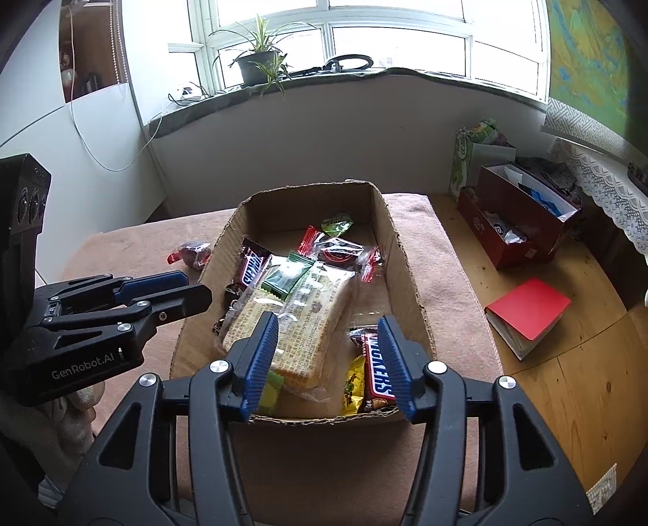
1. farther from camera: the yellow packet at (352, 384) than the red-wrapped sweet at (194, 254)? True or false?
False
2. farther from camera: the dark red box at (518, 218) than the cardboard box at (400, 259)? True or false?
True
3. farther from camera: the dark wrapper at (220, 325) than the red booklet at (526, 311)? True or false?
False
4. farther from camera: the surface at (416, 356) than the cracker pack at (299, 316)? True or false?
False
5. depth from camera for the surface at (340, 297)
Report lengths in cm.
About 21cm from the camera.
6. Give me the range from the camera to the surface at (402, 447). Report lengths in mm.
The surface at (402, 447) sits about 135mm away.
